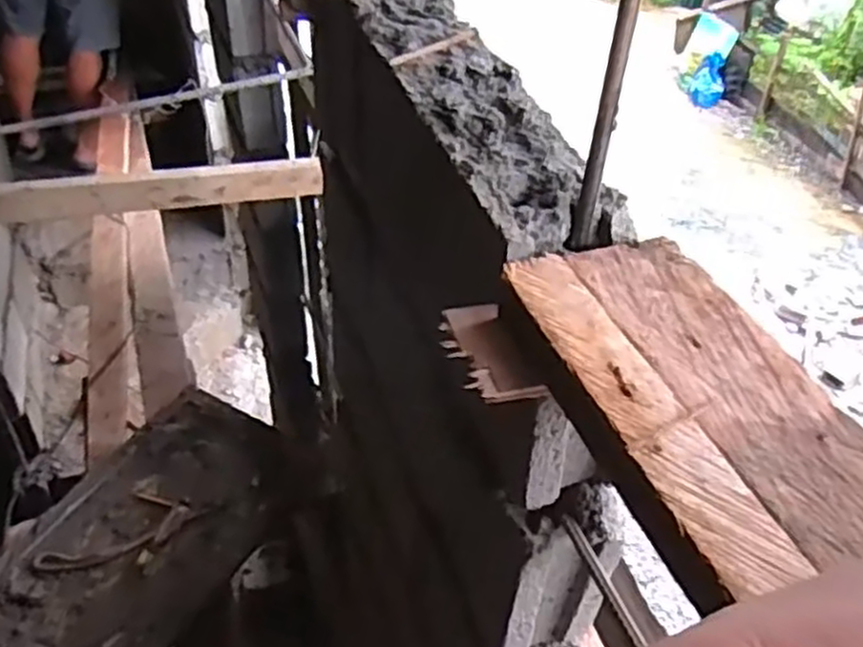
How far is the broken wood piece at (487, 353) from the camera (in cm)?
44.8
